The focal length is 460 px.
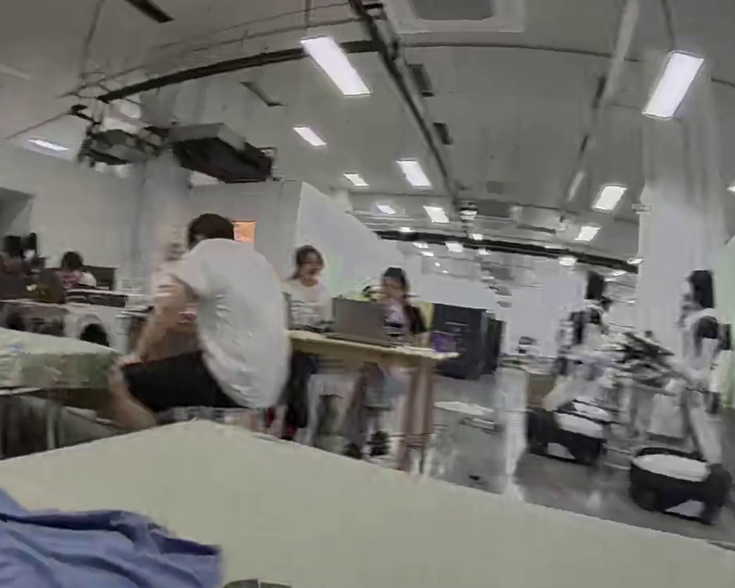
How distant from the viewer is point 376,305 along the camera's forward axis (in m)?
2.348

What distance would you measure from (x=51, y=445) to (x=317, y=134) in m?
8.707

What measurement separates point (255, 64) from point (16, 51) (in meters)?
4.521

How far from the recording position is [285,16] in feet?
18.804

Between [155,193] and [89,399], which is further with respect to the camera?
[155,193]

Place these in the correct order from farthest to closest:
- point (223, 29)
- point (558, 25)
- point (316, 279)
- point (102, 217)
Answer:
point (102, 217) → point (223, 29) → point (558, 25) → point (316, 279)

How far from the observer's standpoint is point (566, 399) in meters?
3.572

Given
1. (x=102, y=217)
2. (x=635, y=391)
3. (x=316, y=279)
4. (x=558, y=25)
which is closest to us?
(x=316, y=279)

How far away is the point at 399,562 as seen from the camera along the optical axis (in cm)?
63.5

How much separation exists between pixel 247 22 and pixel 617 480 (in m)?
6.948

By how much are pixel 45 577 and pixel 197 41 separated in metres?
7.690

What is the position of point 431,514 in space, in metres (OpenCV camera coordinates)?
(0.145, 0.436, 0.857)

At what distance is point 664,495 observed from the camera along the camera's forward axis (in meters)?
2.327

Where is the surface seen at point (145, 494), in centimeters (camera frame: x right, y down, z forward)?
(-39.5, 35.6, 70.0)

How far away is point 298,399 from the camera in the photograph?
9.135 feet

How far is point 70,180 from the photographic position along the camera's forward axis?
6.367 metres

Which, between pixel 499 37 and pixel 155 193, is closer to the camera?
pixel 499 37

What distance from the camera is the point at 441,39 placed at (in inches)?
246.61

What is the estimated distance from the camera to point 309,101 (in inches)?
331.97

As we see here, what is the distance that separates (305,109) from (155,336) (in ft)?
26.656

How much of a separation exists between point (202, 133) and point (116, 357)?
5.349 meters

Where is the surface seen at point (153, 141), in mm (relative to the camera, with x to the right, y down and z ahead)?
(-3436, -2723, 6979)

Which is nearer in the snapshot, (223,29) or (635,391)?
(635,391)
